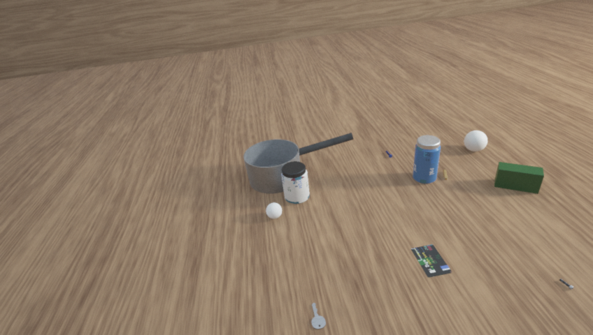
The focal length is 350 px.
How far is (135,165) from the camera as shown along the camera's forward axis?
1.280 m

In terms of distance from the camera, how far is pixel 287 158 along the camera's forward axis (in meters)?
1.157

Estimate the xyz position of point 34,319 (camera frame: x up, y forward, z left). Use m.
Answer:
(-0.327, 0.748, 0.560)

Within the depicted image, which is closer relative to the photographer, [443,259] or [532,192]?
[443,259]

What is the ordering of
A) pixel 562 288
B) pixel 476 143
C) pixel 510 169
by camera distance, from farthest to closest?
pixel 476 143
pixel 510 169
pixel 562 288

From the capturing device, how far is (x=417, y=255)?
78.8 centimetres

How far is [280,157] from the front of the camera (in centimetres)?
116.4

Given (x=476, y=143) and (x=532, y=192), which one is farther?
(x=476, y=143)

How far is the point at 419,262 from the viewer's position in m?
0.771

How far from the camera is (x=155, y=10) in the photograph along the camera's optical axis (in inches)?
99.36

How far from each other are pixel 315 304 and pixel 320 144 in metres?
0.492

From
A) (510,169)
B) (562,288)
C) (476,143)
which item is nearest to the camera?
(562,288)

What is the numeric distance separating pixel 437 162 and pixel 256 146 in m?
0.544

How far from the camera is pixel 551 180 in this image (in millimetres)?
963

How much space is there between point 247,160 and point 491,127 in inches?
34.20

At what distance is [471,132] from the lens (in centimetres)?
110.3

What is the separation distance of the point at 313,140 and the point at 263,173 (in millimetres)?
354

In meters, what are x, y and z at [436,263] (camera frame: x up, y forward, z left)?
(-0.210, 0.763, -0.304)

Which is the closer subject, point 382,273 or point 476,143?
point 382,273

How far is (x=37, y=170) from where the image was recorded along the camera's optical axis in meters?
1.327

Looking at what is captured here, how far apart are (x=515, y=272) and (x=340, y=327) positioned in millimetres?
384

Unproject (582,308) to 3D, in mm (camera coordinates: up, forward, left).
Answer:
(-260, 642, -526)

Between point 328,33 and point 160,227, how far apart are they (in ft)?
7.449
